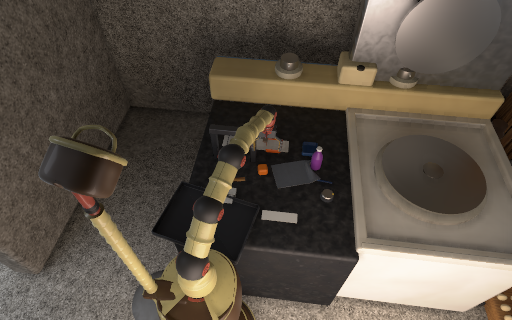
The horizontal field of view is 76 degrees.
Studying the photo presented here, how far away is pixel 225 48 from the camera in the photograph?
294.8 centimetres

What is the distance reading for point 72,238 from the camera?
2.69 meters

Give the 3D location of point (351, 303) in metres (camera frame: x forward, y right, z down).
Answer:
(2.382, 0.699, 1.050)

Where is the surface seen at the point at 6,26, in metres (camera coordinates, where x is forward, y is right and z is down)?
(1.981, -1.519, -0.813)

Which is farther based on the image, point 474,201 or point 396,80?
point 396,80

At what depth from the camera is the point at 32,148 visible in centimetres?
228.4

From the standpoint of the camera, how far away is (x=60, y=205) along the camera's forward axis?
104.00 inches

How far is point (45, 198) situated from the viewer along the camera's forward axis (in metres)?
2.46

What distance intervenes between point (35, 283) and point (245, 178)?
6.072 feet

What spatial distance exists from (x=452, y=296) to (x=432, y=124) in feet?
3.80

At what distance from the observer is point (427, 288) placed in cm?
205.1

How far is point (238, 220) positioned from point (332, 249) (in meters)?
0.53

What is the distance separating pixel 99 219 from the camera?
0.89 metres

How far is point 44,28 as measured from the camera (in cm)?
228.6

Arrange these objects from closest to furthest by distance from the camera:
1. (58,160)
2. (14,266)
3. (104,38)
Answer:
(58,160) → (14,266) → (104,38)

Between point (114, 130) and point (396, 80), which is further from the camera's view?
point (114, 130)

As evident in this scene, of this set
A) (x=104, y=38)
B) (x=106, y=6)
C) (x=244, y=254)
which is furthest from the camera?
(x=104, y=38)

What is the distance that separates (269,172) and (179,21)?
1648 mm

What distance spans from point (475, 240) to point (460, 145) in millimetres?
716

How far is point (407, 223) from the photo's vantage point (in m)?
1.84

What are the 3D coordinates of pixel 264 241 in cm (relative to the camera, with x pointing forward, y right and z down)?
(176.4, 4.6, 44.2)

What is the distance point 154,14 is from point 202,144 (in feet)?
4.49
